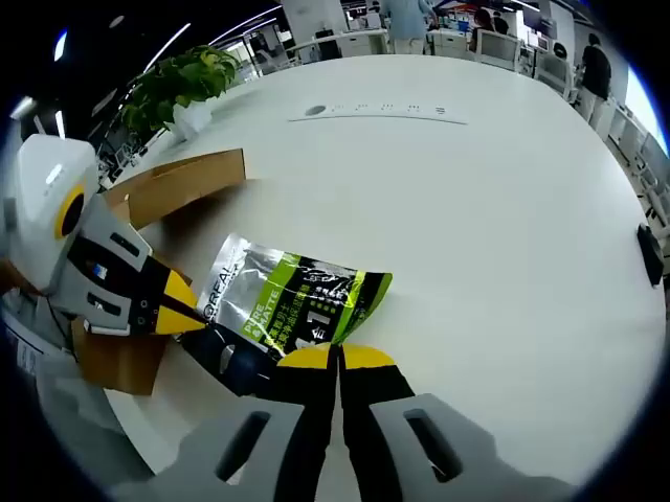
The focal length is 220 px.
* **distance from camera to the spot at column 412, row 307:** 13.6cm
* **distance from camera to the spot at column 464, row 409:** 9.1cm
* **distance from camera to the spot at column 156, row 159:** 55.8cm
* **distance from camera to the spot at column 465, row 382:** 10.1cm
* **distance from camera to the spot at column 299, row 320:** 14.1cm
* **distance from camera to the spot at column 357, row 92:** 35.3cm
